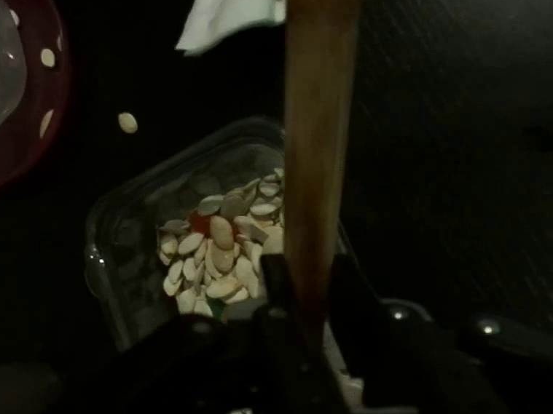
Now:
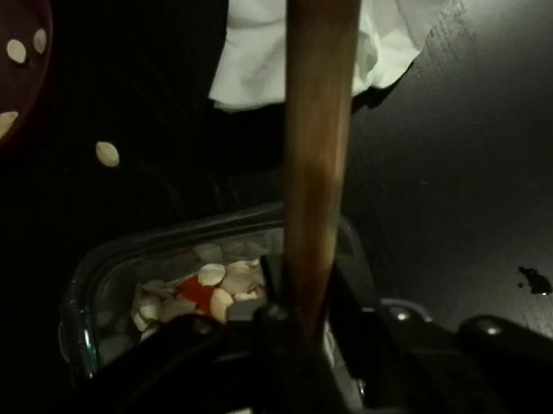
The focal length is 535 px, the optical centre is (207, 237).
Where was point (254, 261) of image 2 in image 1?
[244, 185]
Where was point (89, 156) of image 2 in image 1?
[115, 126]
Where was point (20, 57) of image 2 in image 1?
[51, 62]
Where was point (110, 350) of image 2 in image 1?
[137, 283]
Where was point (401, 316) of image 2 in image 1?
on the gripper
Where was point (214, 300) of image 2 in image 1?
[213, 226]
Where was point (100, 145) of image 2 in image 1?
[121, 116]
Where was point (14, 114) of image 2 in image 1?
[52, 111]
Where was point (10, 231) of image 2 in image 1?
[73, 204]
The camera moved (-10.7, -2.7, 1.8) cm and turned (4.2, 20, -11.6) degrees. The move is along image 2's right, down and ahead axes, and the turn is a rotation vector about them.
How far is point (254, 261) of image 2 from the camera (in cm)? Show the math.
In image 1: (244, 185)
Lens distortion: small
With the camera's turn undone = (244, 185) rotated by (-4.2, -20, 11.6) degrees = (61, 213)
Shift in x = 61 - 254 = -193 px
Pixels from centre = 61 - 207 = -146 px
Depth = (focal length · move right - pixels from centre · move ahead) / shift = (535 · (-10.7) - (-146) · 1.8) / (-193) = (-5724.5 - (-262.8)) / (-193) = -5461.7 / (-193) = 28.3 cm
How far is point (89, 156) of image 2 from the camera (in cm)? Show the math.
In image 1: (115, 126)
Lens distortion: small
With the camera's turn undone = (115, 126) rotated by (-4.2, -20, 11.6) degrees = (-70, 117)
Shift in x = -70 - 89 = -159 px
Pixels from centre = -70 - 207 = -277 px
Depth = (focal length · move right - pixels from centre · move ahead) / shift = (535 · (-10.7) - (-277) · 1.8) / (-159) = (-5724.5 - (-498.6)) / (-159) = -5225.9 / (-159) = 32.9 cm
